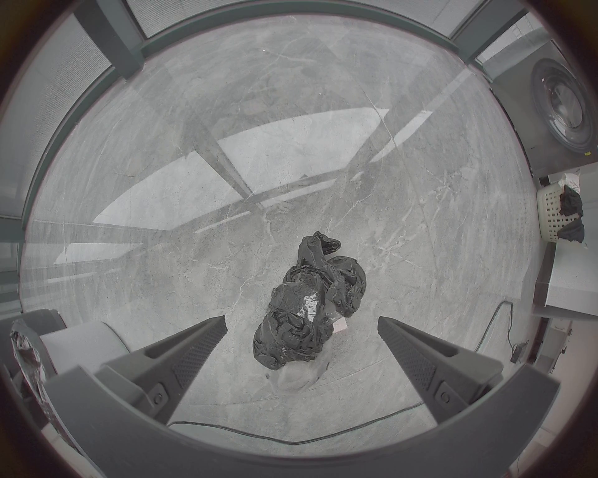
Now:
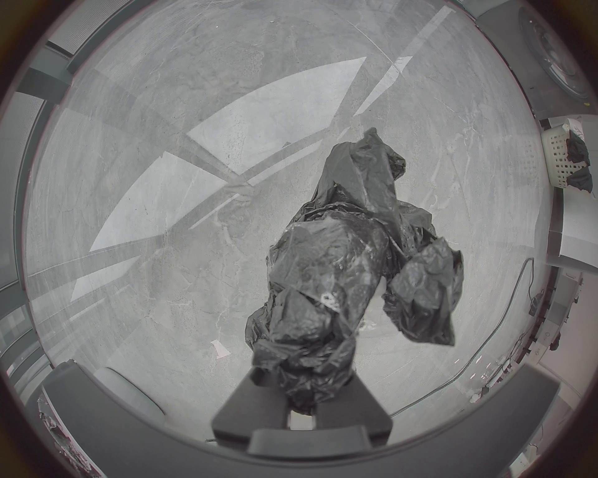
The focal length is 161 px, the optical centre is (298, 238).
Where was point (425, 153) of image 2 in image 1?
[401, 202]
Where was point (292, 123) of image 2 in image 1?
[320, 172]
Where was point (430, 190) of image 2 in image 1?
[400, 226]
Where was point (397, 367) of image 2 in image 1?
[367, 364]
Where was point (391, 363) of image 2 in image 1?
[363, 357]
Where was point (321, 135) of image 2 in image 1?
[335, 183]
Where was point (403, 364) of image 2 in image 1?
[373, 363]
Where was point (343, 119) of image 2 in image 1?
[350, 175]
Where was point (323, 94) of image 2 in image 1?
[341, 157]
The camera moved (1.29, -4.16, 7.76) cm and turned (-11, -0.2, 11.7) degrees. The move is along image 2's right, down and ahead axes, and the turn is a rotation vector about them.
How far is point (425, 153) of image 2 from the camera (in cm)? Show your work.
Same point in image 1: (401, 202)
Lens distortion: too large to triangulate
Depth by eye ≈ 12.1 cm
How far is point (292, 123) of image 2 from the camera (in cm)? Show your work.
Same point in image 1: (320, 172)
Lens distortion: too large to triangulate
Depth by eye ≈ 11.1 cm
